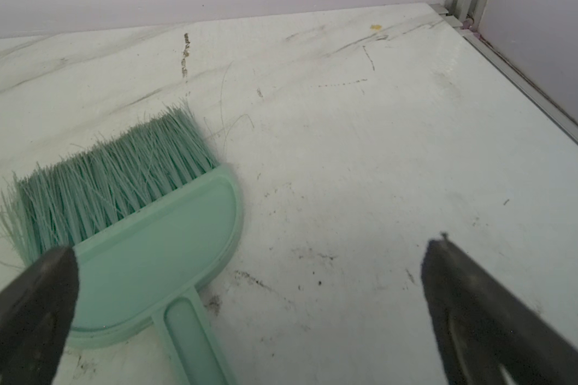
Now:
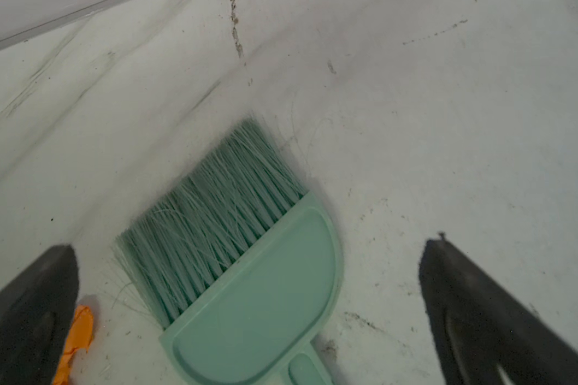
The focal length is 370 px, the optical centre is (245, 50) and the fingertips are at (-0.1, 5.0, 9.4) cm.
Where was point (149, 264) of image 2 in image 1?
[40, 209]
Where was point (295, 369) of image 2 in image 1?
[172, 314]
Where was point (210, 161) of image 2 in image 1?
[134, 134]
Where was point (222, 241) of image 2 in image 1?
[127, 194]
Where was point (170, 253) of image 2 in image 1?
[68, 201]
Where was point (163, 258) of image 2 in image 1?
[58, 205]
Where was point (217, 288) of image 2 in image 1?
[108, 232]
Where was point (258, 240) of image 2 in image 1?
[164, 196]
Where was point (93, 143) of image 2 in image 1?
[15, 118]
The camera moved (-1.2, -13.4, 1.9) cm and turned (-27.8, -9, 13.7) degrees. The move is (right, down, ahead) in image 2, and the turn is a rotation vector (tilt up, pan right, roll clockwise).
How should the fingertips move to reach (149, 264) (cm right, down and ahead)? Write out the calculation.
Same point in image 1: (40, 209)
Lens distortion: small
Corrected for the turn = (40, 209) rotated by (27.8, 9, -13.7) degrees = (142, 49)
Parallax in y = 49 − 264 = -215 px
Pixels from centre = 49 − 50 = -1 px
Depth = (focal length × move down − pixels from centre × move ahead) / parallax = (370 × (-13.4) − (-1) × 1.9) / (-215) = (-4958 − (-1.9)) / (-215) = -4956.1 / (-215) = 23.1 cm
Right of the camera ≈ -6.0 cm
Down from the camera ≈ 12.6 cm
From the fingertips = (right, down, depth) − fingertips = (-6.0, 12.6, 23.1) − (-0.1, 5.0, 9.4) = (-5.9, 7.6, 13.7) cm
Would the fingertips close on that exact spot? no
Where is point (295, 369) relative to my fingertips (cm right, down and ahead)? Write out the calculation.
Same point in image 1: (172, 314)
Lens distortion: small
Corrected for the turn = (172, 314) rotated by (27.8, 9, -13.7) degrees = (272, 101)
Parallax in y = 101 − 369 = -268 px
Pixels from centre = 101 − 50 = 51 px
Depth = (focal length × move down − pixels from centre × move ahead) / parallax = (370 × (-13.4) − 51 × 1.9) / (-268) = (-4958 − 96.9) / (-268) = -5054.9 / (-268) = 18.9 cm
Right of the camera ≈ 2.6 cm
Down from the camera ≈ 15.3 cm
From the fingertips = (right, down, depth) − fingertips = (2.6, 15.3, 18.9) − (-0.1, 5.0, 9.4) = (2.7, 10.3, 9.5) cm
Would the fingertips close on that exact spot? no
